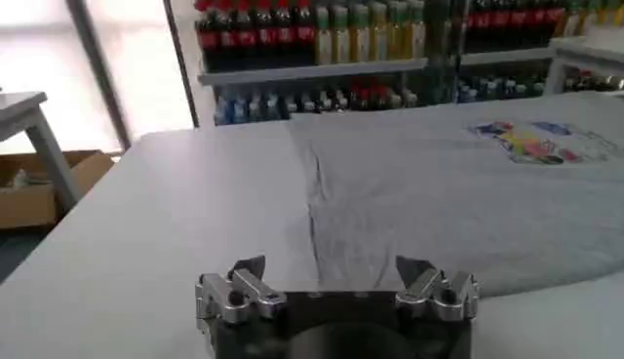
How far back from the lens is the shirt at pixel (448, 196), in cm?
Around 33.1cm.
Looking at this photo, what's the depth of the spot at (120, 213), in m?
Around 0.333m.
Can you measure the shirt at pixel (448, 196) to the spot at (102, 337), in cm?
Around 31.7cm.
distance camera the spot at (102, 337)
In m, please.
Around 0.211m.
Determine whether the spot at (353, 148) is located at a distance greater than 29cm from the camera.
Yes.
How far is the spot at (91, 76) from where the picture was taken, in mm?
Around 1747mm.
